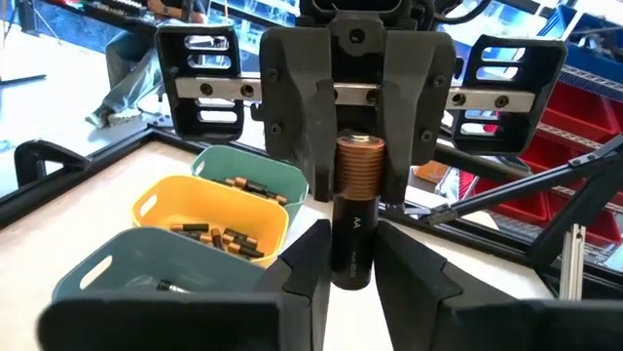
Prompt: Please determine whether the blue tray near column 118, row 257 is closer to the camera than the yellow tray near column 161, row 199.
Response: Yes.

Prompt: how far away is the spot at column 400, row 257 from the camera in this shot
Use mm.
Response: Its depth is about 76 millimeters.

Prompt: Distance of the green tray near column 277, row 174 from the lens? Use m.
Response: I'd estimate 0.48 meters.

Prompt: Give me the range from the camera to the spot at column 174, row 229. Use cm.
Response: Roughly 37 centimeters.

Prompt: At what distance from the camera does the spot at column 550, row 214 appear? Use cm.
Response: Close to 208 centimeters.

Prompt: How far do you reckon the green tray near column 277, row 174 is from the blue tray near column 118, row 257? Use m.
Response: Estimated: 0.25 meters.

